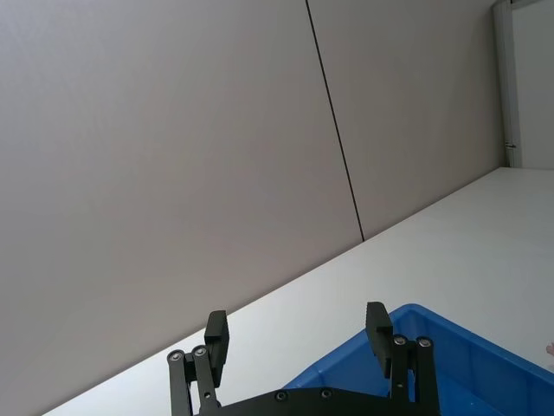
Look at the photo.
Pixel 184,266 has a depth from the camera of 50.8 cm.
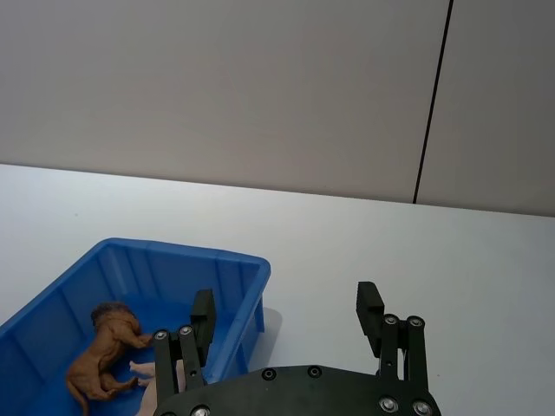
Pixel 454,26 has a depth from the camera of 39.3 cm.
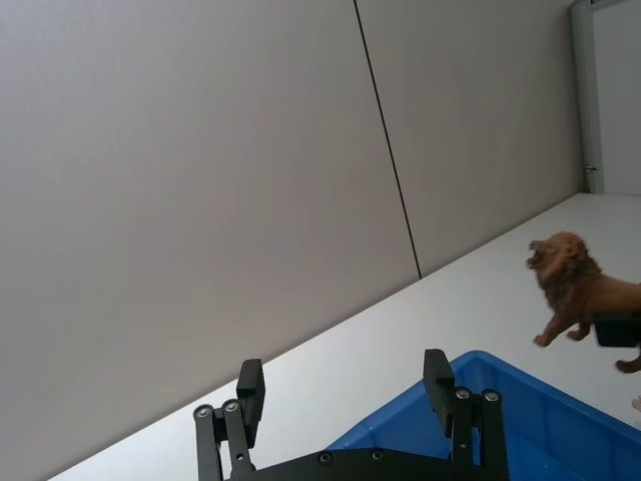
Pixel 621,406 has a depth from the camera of 33.8 cm.
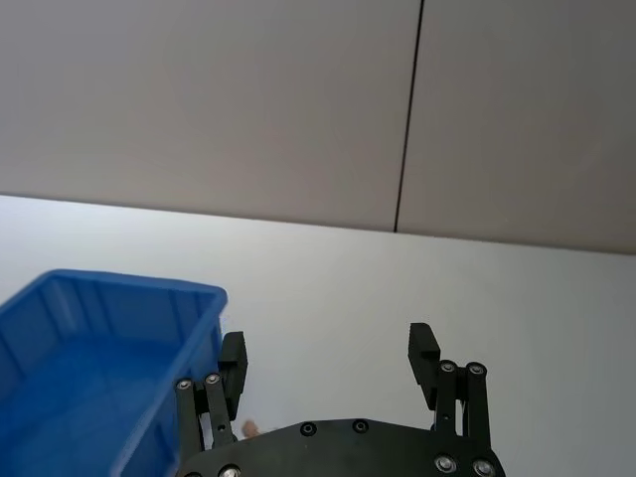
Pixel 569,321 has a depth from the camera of 42.2 cm.
